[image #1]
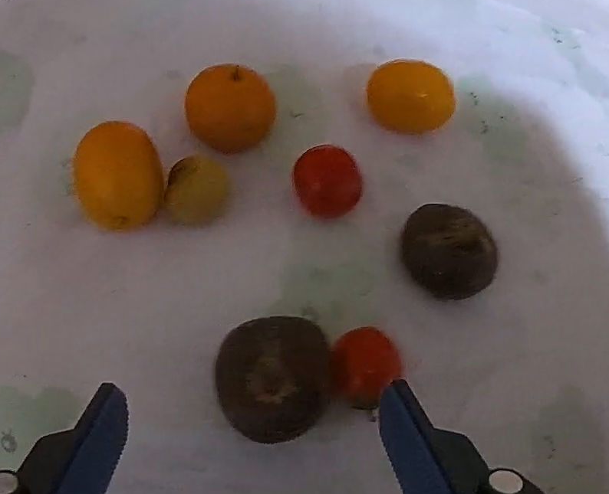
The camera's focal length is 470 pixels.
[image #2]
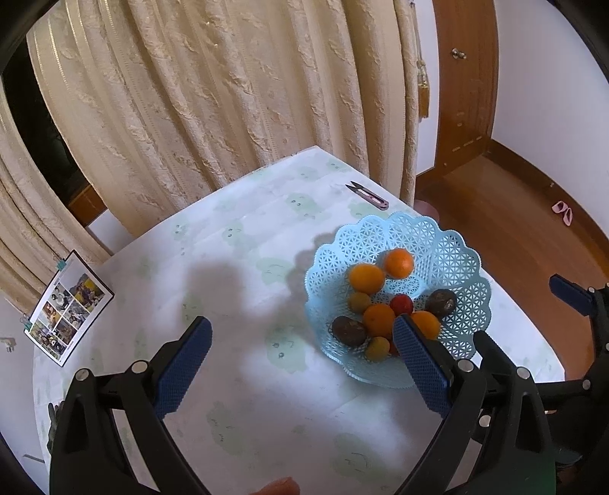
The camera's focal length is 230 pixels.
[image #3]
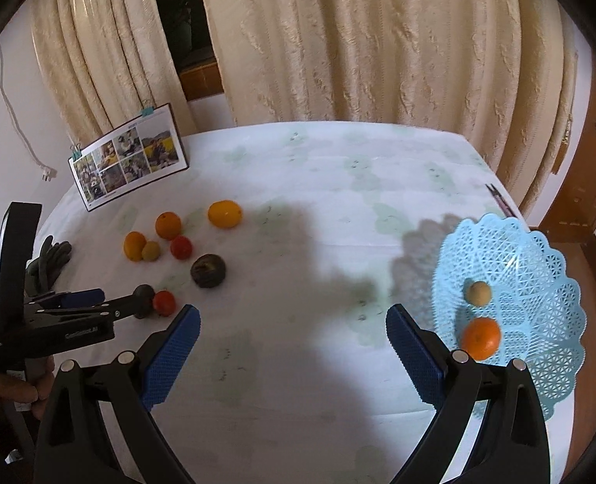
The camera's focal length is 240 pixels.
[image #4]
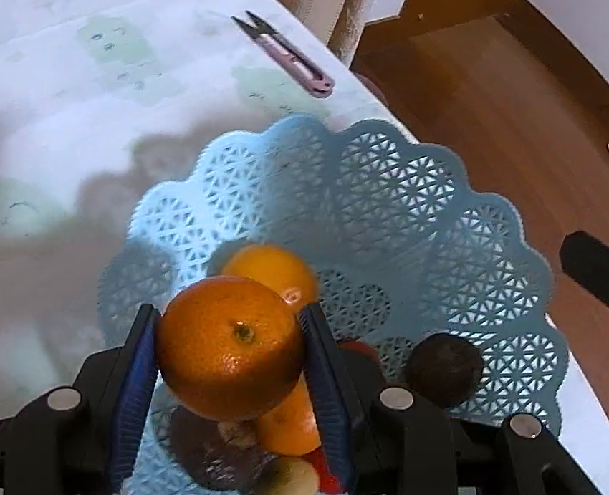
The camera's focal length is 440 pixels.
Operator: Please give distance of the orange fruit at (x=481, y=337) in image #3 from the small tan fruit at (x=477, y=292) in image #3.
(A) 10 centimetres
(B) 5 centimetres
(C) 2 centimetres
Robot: B
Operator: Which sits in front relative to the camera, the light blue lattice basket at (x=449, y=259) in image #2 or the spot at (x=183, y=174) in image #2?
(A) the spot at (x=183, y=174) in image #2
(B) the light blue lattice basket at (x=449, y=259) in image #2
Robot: B
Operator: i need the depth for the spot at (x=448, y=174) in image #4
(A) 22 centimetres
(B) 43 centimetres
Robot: A
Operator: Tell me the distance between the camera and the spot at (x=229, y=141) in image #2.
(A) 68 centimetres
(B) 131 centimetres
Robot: A
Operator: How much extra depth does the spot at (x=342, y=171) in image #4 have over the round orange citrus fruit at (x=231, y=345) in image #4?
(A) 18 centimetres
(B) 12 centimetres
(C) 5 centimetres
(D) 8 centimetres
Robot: B
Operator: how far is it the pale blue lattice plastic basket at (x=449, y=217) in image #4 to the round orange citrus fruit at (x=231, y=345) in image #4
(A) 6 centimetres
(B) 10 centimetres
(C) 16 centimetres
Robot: C
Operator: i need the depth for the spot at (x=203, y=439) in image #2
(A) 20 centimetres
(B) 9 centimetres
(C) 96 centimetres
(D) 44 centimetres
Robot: A
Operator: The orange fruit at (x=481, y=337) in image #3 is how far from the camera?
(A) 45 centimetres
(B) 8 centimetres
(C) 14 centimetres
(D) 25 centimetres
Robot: C
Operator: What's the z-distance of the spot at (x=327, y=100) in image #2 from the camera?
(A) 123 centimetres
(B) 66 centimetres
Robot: B
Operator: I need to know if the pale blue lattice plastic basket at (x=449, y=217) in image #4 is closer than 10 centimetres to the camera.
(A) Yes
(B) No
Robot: B
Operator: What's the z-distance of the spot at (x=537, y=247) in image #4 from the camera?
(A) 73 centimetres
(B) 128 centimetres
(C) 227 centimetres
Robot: B
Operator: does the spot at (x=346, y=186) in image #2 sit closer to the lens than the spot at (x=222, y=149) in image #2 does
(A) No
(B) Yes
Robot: B
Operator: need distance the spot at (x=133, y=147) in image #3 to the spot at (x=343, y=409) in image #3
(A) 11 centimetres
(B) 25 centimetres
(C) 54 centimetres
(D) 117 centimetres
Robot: C
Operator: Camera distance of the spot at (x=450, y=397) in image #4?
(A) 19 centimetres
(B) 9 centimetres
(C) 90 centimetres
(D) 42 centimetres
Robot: A
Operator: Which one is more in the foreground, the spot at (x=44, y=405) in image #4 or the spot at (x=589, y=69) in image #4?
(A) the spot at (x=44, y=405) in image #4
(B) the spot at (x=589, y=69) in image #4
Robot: A
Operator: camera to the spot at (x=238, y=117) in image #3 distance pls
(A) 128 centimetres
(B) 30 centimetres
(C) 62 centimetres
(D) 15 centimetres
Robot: C
